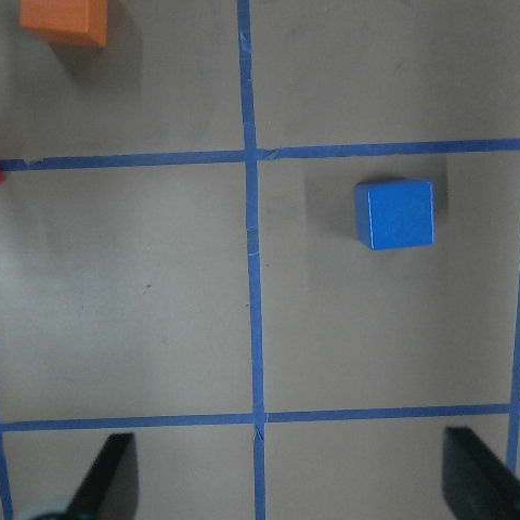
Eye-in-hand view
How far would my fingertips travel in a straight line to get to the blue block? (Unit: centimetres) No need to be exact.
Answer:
Something like 26cm.
